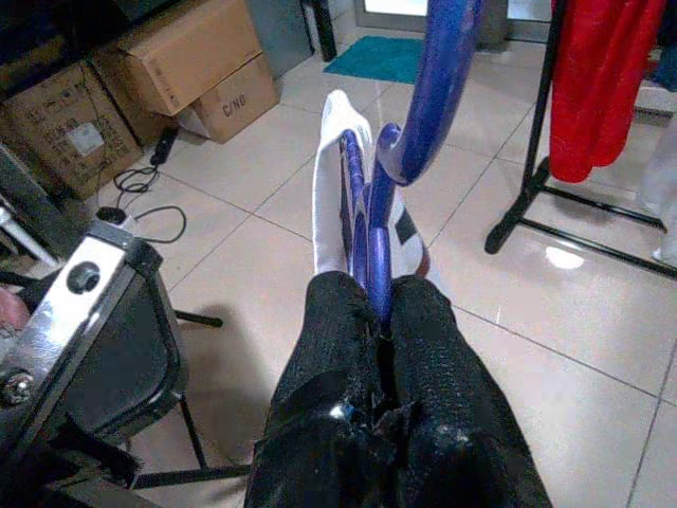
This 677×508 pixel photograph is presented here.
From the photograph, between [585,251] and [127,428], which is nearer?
[127,428]

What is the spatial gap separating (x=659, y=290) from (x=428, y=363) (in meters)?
1.063

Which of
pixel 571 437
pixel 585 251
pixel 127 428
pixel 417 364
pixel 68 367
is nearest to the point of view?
pixel 417 364

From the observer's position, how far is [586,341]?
861 millimetres

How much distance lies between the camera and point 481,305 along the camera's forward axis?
3.138 feet

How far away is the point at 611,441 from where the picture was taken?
74.6 cm

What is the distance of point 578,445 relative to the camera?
2.471 ft

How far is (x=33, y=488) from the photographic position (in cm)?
14.4

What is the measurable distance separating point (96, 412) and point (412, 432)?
67.6 centimetres

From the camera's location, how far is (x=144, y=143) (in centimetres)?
166.0

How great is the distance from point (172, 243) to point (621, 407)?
120.0cm

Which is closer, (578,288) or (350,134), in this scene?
(350,134)

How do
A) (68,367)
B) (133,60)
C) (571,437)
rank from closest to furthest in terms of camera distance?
1. (68,367)
2. (571,437)
3. (133,60)

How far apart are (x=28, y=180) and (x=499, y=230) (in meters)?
1.323

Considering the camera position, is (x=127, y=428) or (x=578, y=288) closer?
(x=127, y=428)

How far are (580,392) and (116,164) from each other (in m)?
1.628

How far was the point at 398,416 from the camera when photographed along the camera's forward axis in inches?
2.41

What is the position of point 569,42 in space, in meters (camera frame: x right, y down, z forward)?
(0.413, -0.368, 0.761)

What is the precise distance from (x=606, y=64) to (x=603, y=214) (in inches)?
18.03

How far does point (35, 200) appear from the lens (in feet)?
4.143

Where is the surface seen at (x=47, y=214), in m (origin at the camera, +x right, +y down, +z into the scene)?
(-0.888, -0.104, 1.296)

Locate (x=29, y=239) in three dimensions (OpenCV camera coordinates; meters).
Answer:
(-0.968, -0.028, 1.330)

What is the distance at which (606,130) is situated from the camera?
31.25 inches
